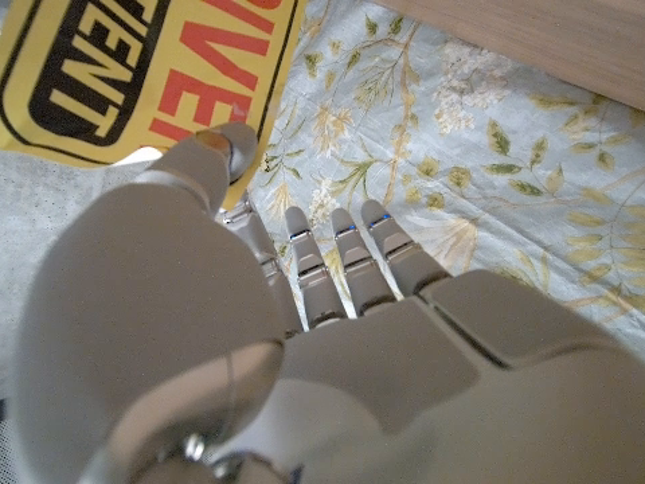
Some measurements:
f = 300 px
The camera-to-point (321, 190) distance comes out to 616 millimeters.
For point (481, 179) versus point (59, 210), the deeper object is point (59, 210).
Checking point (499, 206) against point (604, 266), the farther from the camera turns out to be point (499, 206).
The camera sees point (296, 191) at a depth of 658 millimeters.
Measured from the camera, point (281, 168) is 682 millimeters away.
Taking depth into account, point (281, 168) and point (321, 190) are 127 millimeters apart.
